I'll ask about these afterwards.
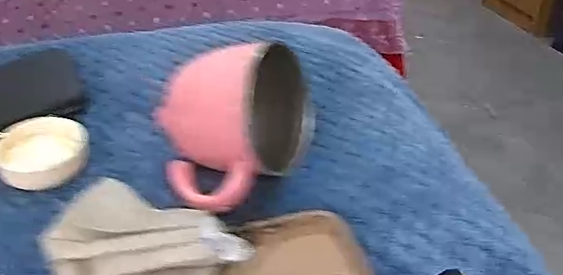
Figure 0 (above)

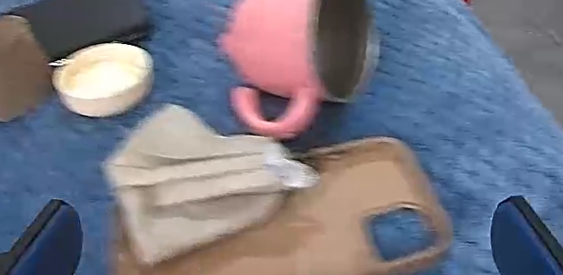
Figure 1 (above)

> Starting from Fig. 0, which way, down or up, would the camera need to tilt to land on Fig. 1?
down
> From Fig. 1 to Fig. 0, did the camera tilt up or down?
up
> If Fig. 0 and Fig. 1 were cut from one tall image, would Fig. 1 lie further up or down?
down
